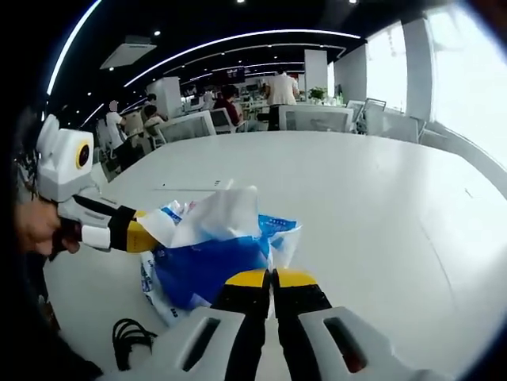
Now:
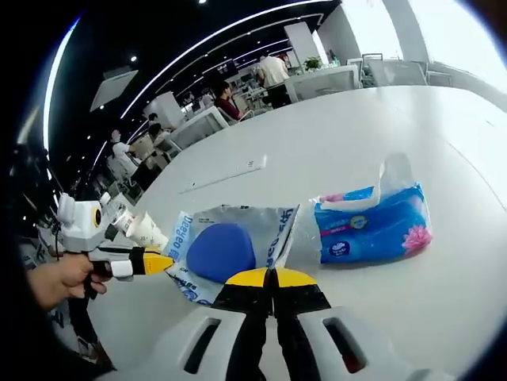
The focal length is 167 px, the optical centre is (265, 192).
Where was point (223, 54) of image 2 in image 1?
[238, 57]
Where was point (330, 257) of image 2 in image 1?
hidden
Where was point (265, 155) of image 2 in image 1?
[233, 178]
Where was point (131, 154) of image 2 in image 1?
[121, 127]
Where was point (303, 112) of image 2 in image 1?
[290, 142]
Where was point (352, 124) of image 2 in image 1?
[326, 169]
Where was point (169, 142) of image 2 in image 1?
[157, 131]
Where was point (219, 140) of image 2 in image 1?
[203, 145]
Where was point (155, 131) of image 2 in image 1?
[150, 112]
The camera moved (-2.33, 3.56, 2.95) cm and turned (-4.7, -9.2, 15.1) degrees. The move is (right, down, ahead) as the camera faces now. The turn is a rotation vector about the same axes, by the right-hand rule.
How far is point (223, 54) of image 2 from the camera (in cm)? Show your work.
In image 1: (238, 57)
Lens distortion: too large to triangulate
Depth ≈ 372.1 cm
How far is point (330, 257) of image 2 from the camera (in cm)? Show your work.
In image 1: hidden, so can't triangulate
Depth ≈ 16.1 cm
